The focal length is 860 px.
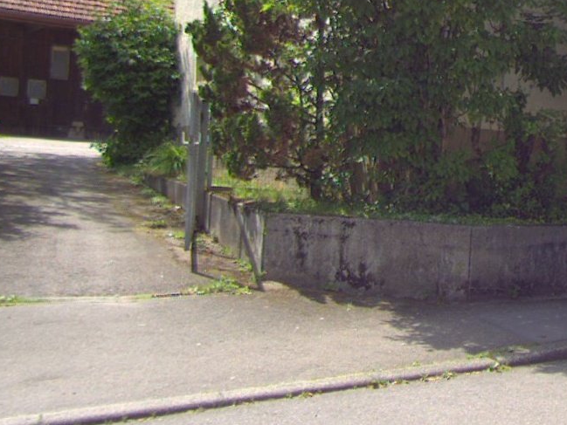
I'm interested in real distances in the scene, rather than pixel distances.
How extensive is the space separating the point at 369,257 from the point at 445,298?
2.68ft

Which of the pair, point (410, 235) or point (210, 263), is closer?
point (410, 235)

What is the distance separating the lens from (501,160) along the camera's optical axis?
8.28m

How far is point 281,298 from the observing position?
7856mm

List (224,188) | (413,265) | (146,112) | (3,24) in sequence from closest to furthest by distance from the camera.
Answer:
(413,265)
(224,188)
(146,112)
(3,24)

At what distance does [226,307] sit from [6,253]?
2.76 meters

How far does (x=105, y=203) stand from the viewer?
40.3ft

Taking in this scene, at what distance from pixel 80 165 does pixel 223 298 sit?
31.7 feet

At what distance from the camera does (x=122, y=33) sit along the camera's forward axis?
17.2 meters

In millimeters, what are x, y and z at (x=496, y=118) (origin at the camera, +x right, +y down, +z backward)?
(2142, -911, -8434)

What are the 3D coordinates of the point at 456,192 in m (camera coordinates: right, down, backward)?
(1.75, -0.18, -8.55)

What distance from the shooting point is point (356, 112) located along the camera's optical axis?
8.17 meters

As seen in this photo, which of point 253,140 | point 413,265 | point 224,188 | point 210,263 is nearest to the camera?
point 413,265

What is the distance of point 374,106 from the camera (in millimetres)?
8174

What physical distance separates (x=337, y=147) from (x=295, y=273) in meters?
2.07

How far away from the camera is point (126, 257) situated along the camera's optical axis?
9085 millimetres

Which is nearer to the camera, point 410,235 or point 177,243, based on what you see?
point 410,235

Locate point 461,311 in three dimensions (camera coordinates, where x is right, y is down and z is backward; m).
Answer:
(1.55, 0.83, -7.40)

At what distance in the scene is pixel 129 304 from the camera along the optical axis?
7.56 meters

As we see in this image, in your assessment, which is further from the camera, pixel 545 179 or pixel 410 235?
pixel 545 179

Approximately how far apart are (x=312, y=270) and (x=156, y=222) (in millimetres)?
3172

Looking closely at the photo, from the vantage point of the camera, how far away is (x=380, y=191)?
922cm

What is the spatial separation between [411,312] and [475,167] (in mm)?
2793
